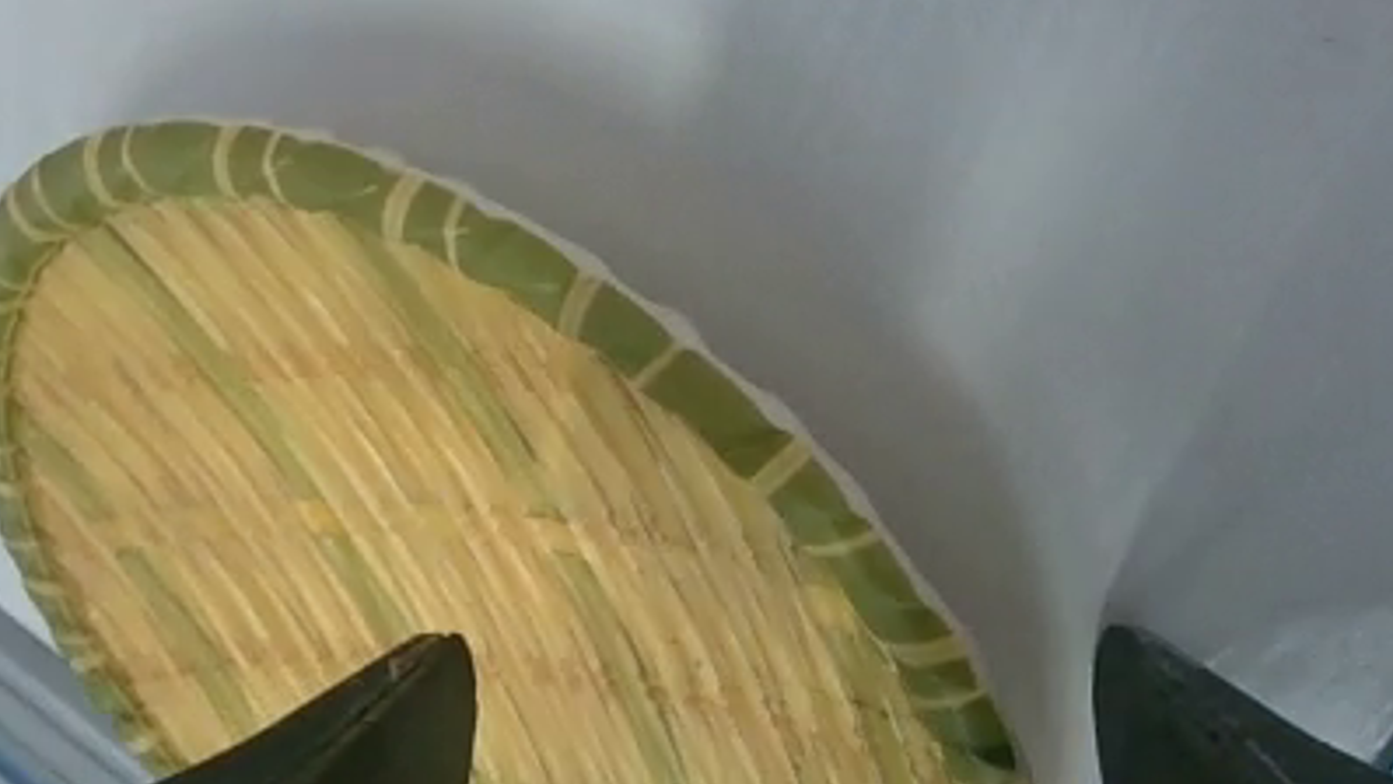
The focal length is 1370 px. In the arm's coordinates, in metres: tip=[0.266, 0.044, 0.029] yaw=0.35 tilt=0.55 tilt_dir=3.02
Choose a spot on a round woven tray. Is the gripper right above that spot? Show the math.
Round woven tray: pixel (516, 666)
Spot straight below the gripper: (797, 649)
Gap right in the picture ≈ -0.041 m
Gap up in the picture ≈ -0.020 m
Picture right, in the arm's axes = (cos(yaw), sin(yaw)) = (cos(0.35), sin(0.35)) = (0.939, 0.343)
Picture up, in the arm's axes = (-sin(yaw), cos(yaw)) = (-0.343, 0.939)
Move = gap right * picture right + gap up * picture up = -0.041 * (0.939, 0.343) + (-0.020) * (-0.343, 0.939) = (-0.032, -0.033) m
Goal = tip + move = (0.266, 0.044) + (-0.032, -0.033) = (0.234, 0.011) m
Length of the move = sqrt((-0.032)^2 + (-0.033)^2) = 0.046 m
Lined up (within 0.02 m)? 0.046 >= 0.02, so no
